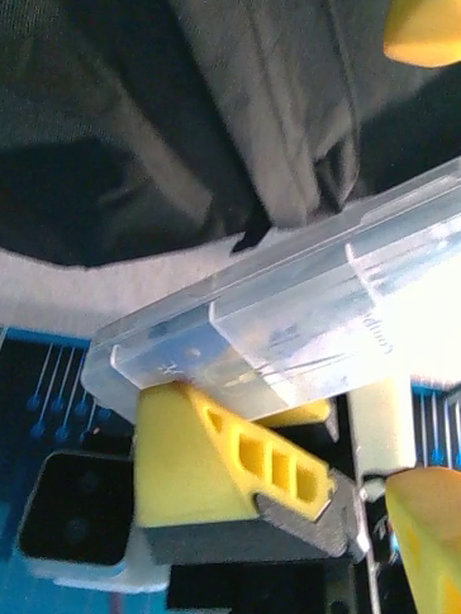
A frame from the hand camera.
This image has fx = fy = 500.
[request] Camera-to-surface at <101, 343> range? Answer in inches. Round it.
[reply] 5
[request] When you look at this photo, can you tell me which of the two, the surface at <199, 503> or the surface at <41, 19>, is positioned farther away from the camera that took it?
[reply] surface at <41, 19>
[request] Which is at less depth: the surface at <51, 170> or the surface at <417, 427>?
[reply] surface at <51, 170>
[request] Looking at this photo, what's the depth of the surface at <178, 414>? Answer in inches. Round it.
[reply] 5
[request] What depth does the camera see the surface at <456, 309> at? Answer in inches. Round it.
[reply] 4
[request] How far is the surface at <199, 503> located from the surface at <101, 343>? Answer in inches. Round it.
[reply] 2
